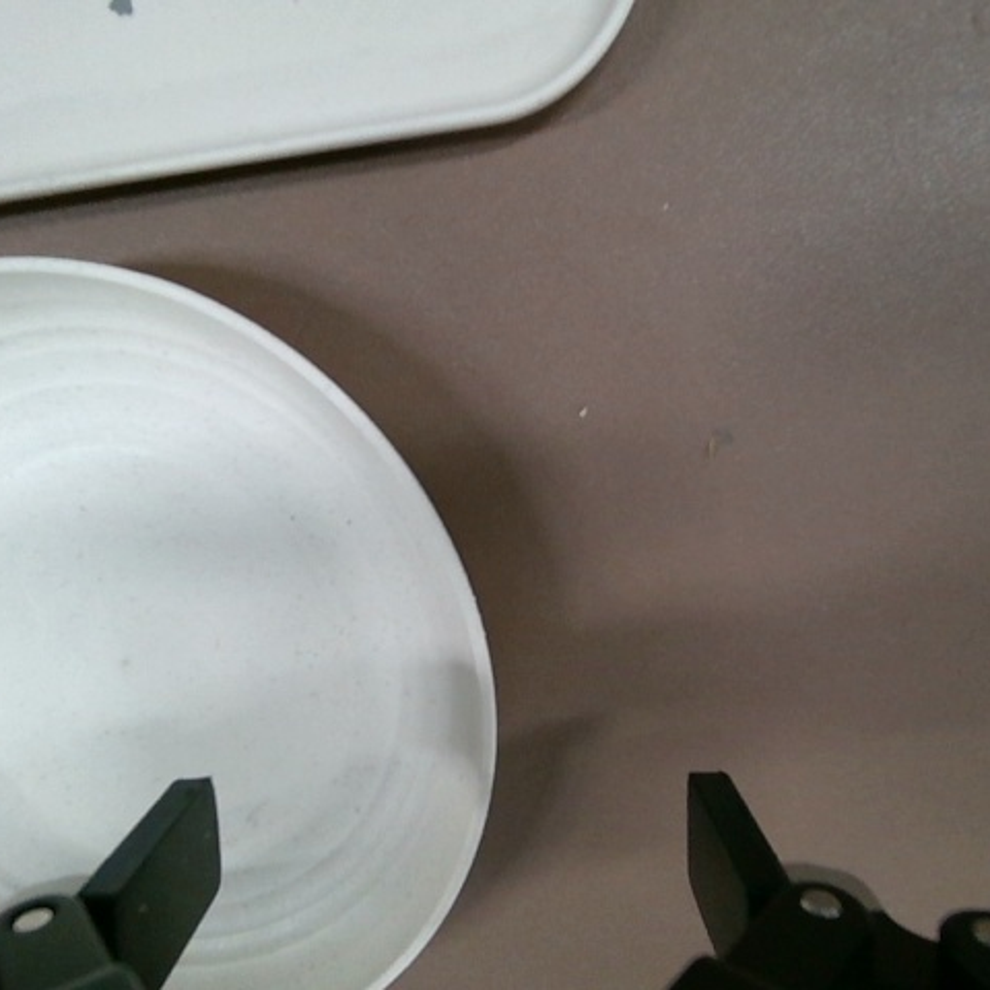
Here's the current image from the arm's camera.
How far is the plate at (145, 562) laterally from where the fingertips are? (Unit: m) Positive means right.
-0.079
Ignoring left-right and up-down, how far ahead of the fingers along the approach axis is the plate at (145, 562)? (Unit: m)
0.040
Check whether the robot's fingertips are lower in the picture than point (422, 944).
no
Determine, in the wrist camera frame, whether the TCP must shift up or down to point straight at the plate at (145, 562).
up
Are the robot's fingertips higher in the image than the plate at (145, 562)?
no
